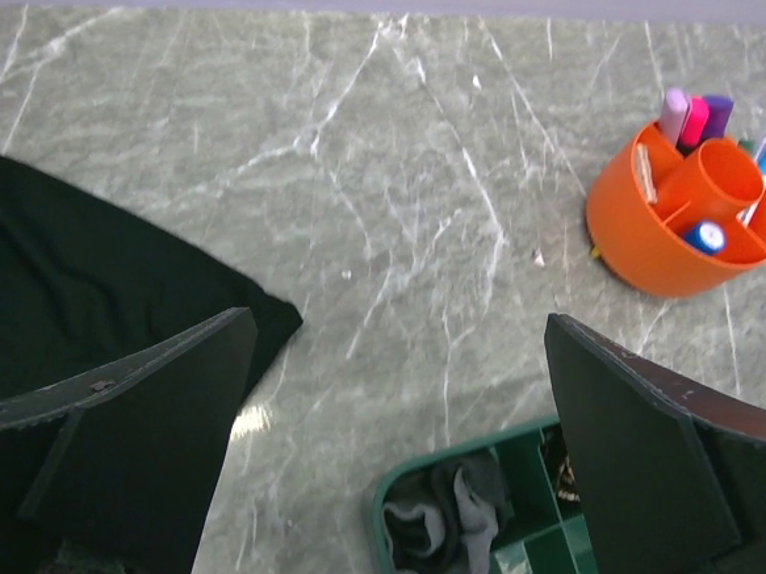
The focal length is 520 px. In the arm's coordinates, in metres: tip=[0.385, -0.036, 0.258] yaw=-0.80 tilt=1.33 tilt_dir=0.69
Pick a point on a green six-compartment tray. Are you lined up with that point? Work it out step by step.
Green six-compartment tray: at (544, 540)
Spot straight below the gripper: (314, 426)
Offset right in the picture ≈ 0.156 m
Offset up in the picture ≈ -0.072 m
Picture right, in the arm's axes = (cos(yaw), sin(yaw)) = (cos(-0.80), sin(-0.80)) = (0.697, -0.717)
Picture up, in the arm's axes = (-sin(yaw), cos(yaw)) = (0.717, 0.697)
Move = offset right × picture right + offset up × picture up = 0.156 × (0.697, -0.717) + (-0.072) × (0.717, 0.697) = (0.057, -0.162) m
Target = tip + move = (0.385, -0.036) + (0.057, -0.162) = (0.442, -0.198) m
Distance to move = √(0.057² + (-0.162)²) = 0.172 m
Lined up (within 0.02 m)? 0.172 ≥ 0.02, so no
